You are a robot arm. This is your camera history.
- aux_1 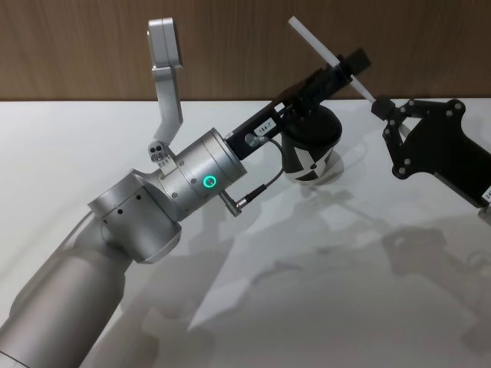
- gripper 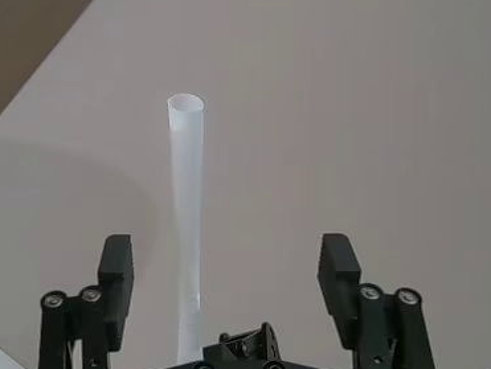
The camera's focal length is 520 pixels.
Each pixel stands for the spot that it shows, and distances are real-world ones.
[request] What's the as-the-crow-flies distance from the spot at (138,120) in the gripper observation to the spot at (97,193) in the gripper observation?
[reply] 107 millimetres
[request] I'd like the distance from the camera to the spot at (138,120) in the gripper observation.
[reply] 660 millimetres
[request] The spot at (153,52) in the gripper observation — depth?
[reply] 659 millimetres
